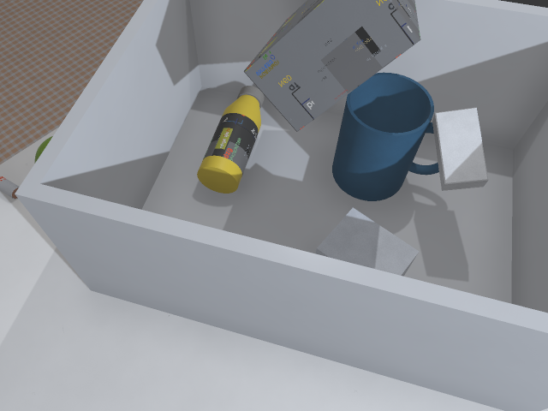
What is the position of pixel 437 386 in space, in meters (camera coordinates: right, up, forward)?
(0.136, -0.151, 0.406)

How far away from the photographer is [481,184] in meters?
0.421

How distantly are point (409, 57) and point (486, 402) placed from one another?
1.071 feet

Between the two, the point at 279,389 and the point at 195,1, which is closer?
the point at 279,389

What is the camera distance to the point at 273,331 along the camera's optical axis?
1.331 ft

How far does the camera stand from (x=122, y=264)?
369 millimetres

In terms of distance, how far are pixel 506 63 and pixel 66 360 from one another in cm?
49.5

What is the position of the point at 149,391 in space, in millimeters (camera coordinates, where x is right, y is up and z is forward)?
(-108, -161, 409)

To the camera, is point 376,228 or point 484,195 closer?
point 376,228

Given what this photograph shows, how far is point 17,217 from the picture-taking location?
0.498 metres

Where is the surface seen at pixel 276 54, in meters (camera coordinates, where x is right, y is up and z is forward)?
(0.001, 0.103, 0.326)

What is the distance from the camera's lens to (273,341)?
428 millimetres

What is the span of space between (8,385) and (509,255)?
0.484 meters

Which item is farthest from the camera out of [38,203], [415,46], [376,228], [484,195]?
[484,195]

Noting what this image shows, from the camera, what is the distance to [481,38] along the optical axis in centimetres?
45.4

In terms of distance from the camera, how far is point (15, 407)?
39.8 cm

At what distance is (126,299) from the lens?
17.60 inches

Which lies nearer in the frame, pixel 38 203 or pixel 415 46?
pixel 38 203

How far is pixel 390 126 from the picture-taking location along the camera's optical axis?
520 millimetres

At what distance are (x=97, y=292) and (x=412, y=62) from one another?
389mm

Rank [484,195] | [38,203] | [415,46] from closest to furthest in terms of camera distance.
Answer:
[38,203], [415,46], [484,195]

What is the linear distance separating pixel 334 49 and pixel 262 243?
13.6cm

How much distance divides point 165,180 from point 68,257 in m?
0.159
